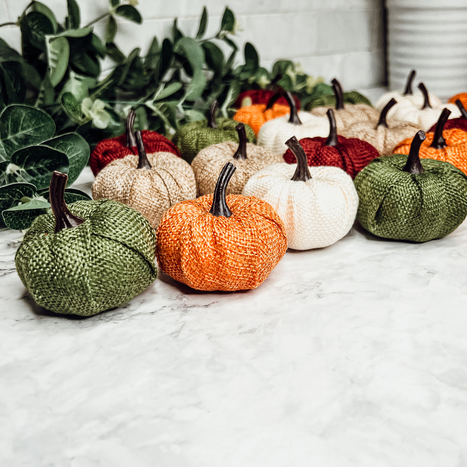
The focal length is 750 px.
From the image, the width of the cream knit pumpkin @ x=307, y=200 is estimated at 2.8 inches.
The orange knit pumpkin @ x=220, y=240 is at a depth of 17.6 inches.
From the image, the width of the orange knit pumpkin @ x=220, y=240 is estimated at 3.0 inches.
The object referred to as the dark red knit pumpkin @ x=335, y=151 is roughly 2.7 inches long.
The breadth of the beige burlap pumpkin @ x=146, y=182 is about 2.8 inches.
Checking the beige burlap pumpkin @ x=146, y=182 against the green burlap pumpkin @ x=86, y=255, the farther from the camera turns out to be the beige burlap pumpkin.
